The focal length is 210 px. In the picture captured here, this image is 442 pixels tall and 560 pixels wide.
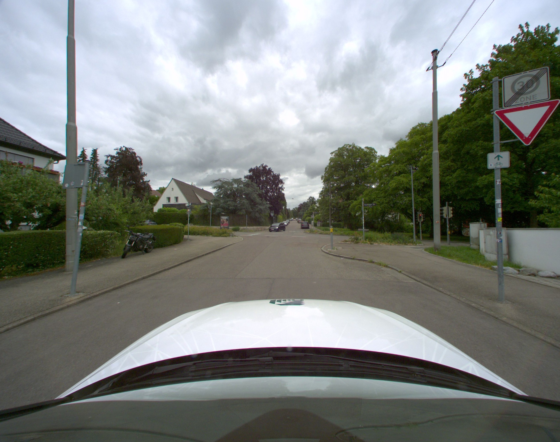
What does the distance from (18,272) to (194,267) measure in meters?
4.76

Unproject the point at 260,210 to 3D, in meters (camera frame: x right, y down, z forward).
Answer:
(-4.55, -1.76, 41.19)

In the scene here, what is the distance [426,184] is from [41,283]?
31.2 meters

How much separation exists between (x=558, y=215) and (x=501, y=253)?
12.7ft

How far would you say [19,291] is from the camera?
15.3 feet

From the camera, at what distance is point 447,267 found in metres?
6.38

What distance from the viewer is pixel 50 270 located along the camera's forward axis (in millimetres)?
6609

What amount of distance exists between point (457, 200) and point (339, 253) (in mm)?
22551

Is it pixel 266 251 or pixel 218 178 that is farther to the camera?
pixel 218 178

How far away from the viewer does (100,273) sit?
6266 millimetres

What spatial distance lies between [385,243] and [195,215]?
3289cm

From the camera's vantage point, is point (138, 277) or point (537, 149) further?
point (537, 149)

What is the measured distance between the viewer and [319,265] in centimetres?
710

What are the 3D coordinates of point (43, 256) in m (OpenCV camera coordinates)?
(-7.52, 1.13, 6.56)

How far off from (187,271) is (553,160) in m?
18.4

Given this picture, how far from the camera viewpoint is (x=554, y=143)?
10.9 m

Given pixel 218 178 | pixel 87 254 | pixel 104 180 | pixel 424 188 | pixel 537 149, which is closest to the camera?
pixel 87 254

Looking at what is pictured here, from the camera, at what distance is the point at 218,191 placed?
40.9 m

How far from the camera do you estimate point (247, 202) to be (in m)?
39.2

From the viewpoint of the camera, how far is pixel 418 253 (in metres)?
9.10

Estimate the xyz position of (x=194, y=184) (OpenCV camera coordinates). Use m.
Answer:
(-24.37, -9.39, 56.98)

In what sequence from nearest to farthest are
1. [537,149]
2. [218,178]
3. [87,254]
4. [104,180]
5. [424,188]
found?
[87,254] → [537,149] → [424,188] → [218,178] → [104,180]

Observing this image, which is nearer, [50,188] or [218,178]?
[50,188]
